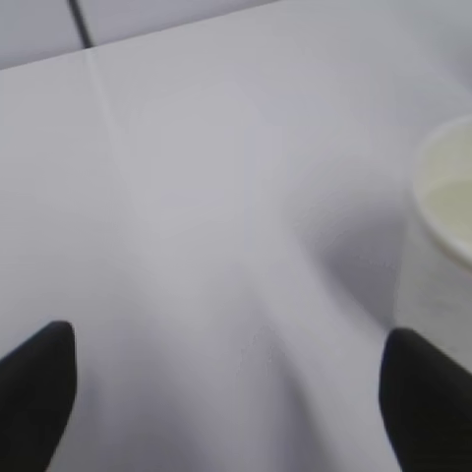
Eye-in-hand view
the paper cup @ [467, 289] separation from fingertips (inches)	3
